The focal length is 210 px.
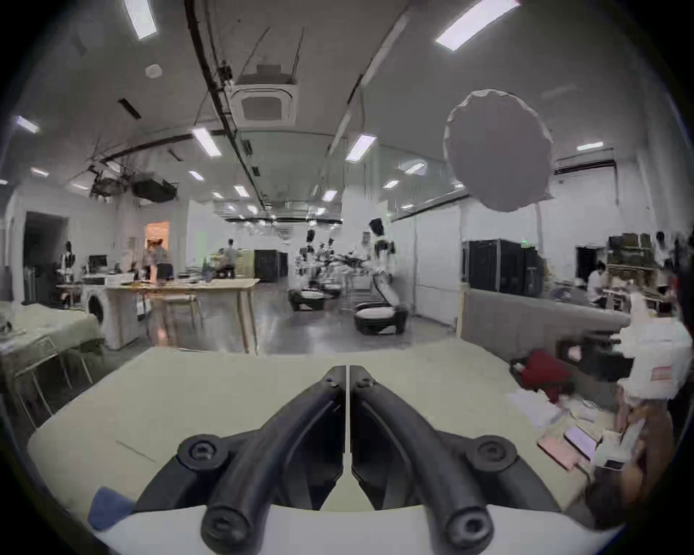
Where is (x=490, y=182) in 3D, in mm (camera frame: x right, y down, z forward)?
(988, -660, 1092)

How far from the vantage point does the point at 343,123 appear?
3860 millimetres

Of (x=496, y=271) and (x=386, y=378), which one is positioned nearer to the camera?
(x=386, y=378)

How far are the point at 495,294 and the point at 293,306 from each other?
3.397 m

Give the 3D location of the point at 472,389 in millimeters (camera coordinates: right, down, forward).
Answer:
(509, 453, 657)

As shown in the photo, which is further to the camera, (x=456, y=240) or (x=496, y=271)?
(x=496, y=271)

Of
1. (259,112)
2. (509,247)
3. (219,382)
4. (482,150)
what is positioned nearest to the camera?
(219,382)

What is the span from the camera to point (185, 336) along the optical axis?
225.1 cm

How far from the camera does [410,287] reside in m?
3.701

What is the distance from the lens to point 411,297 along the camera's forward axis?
3.667 meters

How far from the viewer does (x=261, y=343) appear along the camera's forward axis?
235.7 centimetres

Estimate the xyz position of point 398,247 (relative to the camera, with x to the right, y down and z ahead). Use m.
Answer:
(1.030, -0.618, 3.989)

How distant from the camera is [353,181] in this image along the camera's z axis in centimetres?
609.7

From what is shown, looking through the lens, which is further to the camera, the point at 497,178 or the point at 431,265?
the point at 431,265

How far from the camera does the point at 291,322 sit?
3.299 meters

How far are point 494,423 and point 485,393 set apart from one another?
0.608ft

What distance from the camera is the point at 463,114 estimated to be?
0.951 metres

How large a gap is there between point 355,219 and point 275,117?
13.214ft

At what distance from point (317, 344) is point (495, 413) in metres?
2.172

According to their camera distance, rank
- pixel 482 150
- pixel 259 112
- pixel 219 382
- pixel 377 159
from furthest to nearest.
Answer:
pixel 377 159 → pixel 259 112 → pixel 482 150 → pixel 219 382

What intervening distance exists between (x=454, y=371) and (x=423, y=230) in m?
2.866

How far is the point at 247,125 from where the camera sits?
2538mm

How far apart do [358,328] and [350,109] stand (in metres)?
4.281
